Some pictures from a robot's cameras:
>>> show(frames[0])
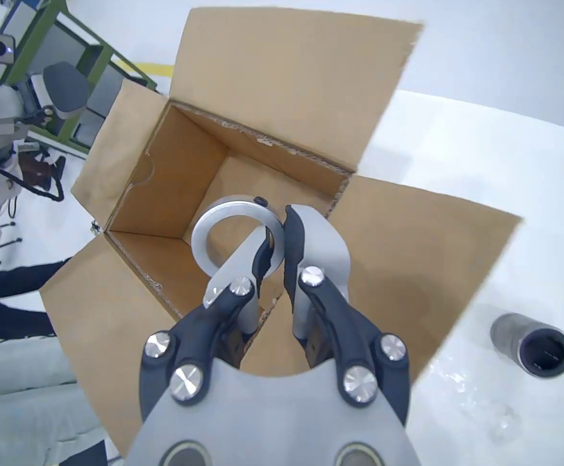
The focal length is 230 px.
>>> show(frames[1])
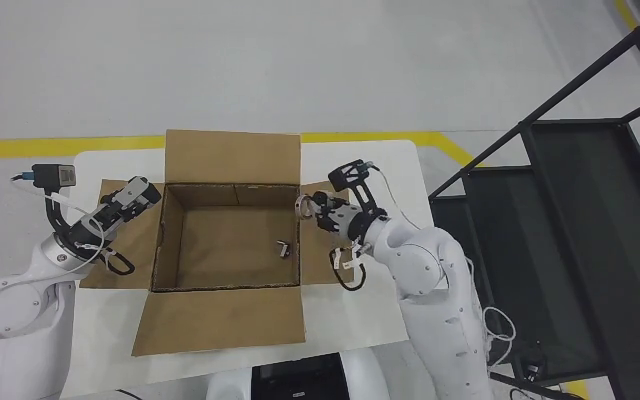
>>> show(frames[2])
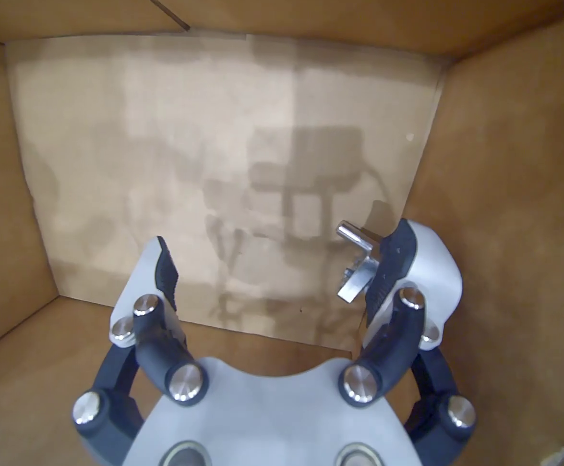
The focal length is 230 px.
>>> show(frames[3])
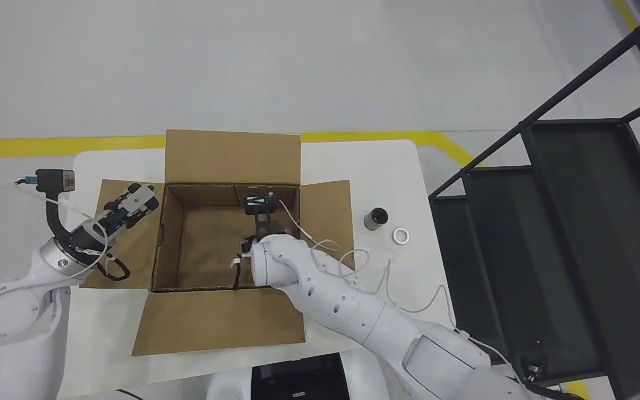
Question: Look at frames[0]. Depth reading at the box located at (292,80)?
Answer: That's 0.211 m.

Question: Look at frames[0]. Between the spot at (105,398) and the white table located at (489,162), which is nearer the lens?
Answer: Should be the spot at (105,398).

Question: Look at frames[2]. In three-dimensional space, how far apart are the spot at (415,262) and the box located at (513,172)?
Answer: Somewhere around 0.044 m.

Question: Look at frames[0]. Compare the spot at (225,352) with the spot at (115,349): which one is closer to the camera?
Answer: I'd say the spot at (225,352).

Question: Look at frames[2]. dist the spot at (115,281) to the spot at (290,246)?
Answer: The distance is about 0.163 m.

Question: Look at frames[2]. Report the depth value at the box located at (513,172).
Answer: Somewhere near 0.068 m.

